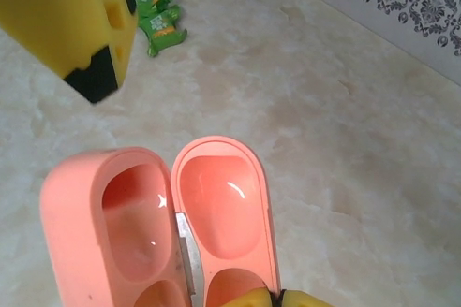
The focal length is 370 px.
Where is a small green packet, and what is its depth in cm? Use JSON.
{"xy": [159, 23], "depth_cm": 46.9}
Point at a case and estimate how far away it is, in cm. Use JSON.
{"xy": [155, 243], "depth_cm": 8.5}
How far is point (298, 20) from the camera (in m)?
0.527
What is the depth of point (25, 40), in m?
0.121
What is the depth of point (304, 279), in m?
0.337
